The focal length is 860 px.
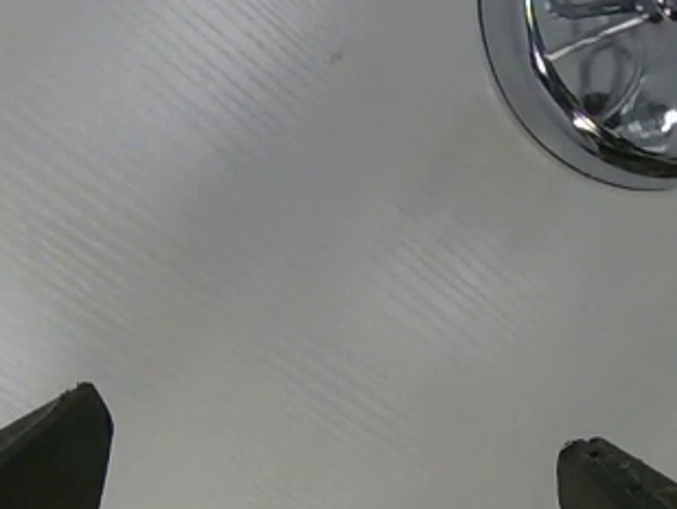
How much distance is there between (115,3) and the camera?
296 millimetres

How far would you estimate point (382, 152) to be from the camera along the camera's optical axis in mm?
319

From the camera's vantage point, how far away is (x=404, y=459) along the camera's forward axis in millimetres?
323

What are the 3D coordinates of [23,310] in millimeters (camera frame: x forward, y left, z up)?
(289, 106, -19)

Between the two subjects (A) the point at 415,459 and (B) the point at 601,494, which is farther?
(A) the point at 415,459

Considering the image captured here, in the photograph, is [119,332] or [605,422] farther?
[605,422]

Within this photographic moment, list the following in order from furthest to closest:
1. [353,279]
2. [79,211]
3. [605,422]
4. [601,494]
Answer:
[605,422], [353,279], [79,211], [601,494]

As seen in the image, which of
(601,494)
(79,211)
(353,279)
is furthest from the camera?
(353,279)

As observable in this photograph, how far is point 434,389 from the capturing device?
1.066ft

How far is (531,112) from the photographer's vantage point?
1.068 ft

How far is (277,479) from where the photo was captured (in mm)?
311

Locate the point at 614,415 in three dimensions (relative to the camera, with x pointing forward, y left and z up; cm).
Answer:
(34.4, -11.3, -6.6)

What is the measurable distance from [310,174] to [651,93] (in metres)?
0.133

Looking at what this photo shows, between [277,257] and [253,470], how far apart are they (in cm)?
7.8

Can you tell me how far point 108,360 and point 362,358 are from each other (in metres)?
0.091

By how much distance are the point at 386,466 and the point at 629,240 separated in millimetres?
133

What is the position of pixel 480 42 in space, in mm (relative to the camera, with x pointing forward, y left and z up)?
(327, -53, 78)

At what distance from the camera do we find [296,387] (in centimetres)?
31.2

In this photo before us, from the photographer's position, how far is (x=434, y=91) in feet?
1.060

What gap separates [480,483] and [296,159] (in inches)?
5.66

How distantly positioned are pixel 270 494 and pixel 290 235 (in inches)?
3.74

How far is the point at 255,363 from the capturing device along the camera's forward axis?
1.011ft
